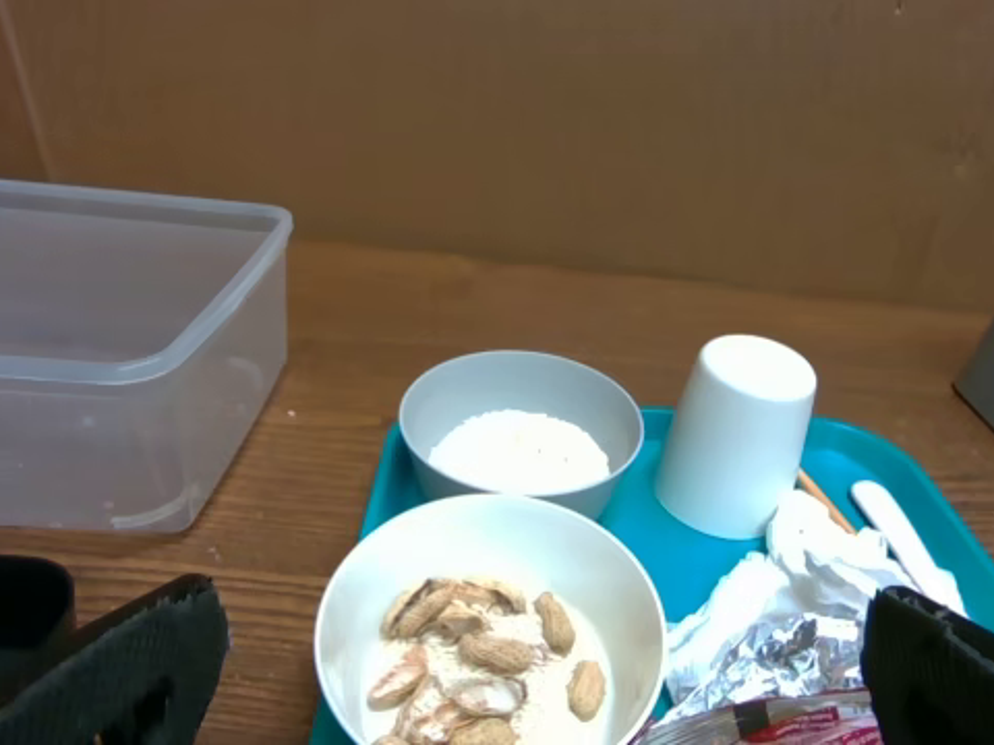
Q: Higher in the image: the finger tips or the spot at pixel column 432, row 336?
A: the spot at pixel column 432, row 336
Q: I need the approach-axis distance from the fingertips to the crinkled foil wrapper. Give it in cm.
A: 10.6 centimetres
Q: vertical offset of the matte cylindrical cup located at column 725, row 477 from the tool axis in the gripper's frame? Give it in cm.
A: down: 11.4 centimetres
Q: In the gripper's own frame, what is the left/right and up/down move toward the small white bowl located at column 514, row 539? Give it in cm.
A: left: 1.3 centimetres, down: 11.4 centimetres
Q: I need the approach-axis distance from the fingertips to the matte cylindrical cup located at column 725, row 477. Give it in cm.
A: 19.9 centimetres
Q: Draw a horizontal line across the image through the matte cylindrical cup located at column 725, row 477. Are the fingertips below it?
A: yes
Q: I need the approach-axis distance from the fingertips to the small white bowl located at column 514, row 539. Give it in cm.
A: 15.3 centimetres
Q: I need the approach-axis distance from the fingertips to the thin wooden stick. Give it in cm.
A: 22.9 centimetres
